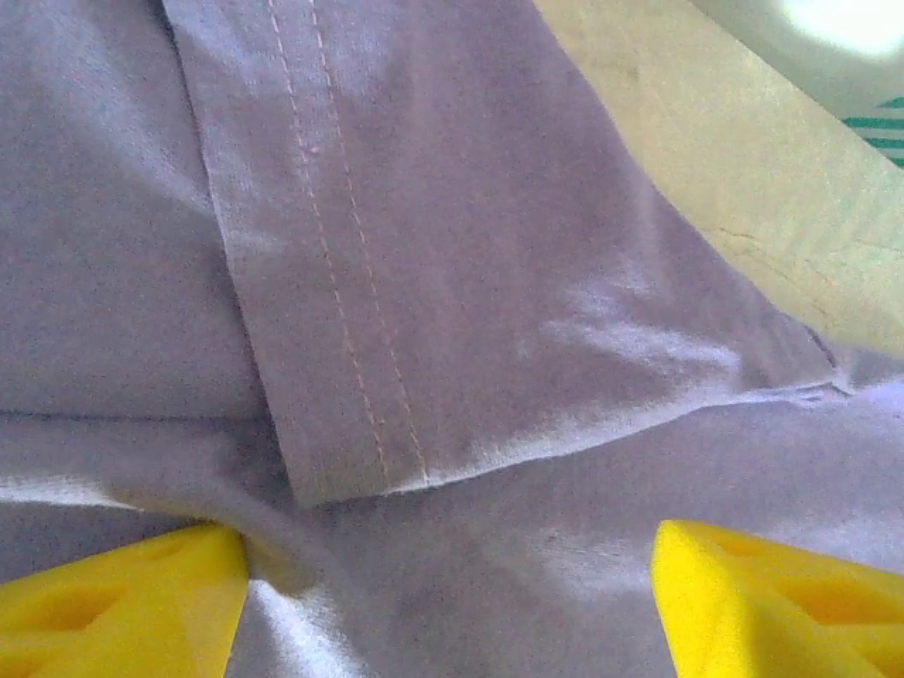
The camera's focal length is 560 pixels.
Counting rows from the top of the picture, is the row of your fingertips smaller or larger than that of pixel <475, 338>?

larger

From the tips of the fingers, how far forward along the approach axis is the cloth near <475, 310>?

3.2 cm

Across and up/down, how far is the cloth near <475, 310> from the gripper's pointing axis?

right: 0.5 cm, then up: 3.0 cm

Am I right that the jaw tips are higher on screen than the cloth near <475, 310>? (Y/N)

N

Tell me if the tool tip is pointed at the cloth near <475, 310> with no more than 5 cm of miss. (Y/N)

Y

